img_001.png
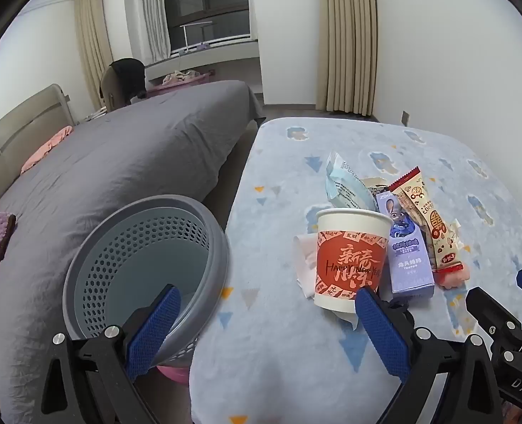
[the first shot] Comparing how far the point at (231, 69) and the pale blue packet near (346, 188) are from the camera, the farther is the point at (231, 69).
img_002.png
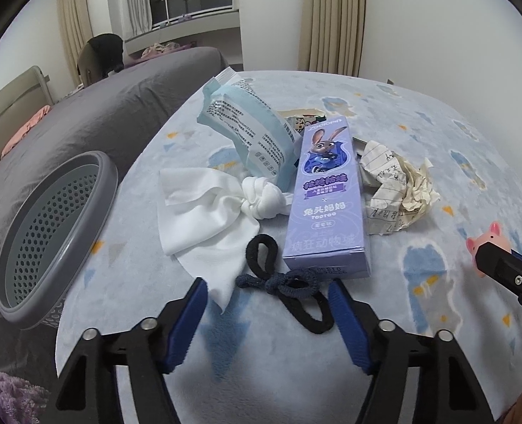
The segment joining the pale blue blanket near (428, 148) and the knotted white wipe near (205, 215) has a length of twelve inches.
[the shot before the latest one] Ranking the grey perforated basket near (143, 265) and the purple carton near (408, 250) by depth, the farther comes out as the grey perforated basket.
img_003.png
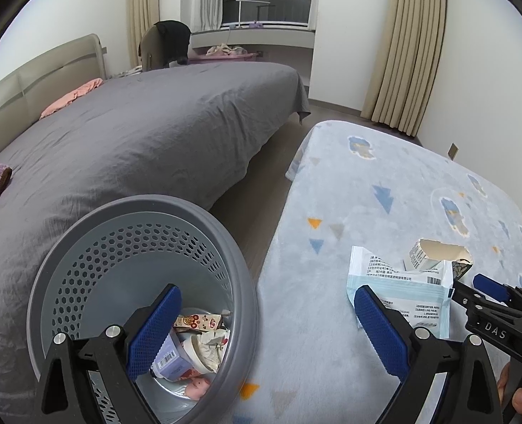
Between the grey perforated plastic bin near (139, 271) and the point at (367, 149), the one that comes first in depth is the grey perforated plastic bin near (139, 271).
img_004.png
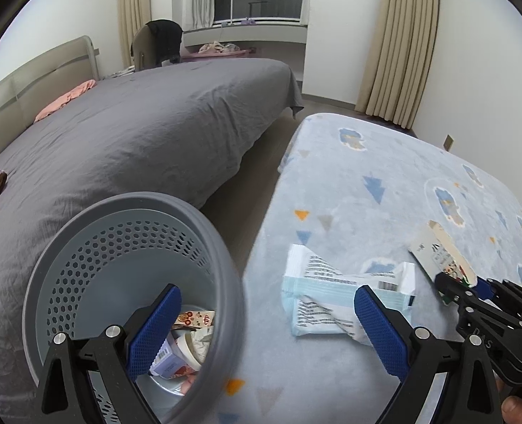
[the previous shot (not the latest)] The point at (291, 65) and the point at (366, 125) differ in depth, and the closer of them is the point at (366, 125).
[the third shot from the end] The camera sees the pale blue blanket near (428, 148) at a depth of nine inches.
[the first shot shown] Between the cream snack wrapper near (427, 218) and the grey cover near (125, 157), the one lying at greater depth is the grey cover.
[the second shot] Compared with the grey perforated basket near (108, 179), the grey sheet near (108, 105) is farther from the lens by ten inches.
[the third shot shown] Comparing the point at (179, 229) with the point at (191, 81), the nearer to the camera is the point at (179, 229).
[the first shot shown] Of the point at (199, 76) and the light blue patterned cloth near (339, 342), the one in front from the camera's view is the light blue patterned cloth near (339, 342).
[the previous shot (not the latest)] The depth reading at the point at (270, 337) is six inches.
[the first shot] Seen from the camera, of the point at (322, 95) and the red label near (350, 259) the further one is the point at (322, 95).
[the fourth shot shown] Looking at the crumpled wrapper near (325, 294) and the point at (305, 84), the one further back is the point at (305, 84).
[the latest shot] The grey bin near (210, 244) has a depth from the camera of seven inches.
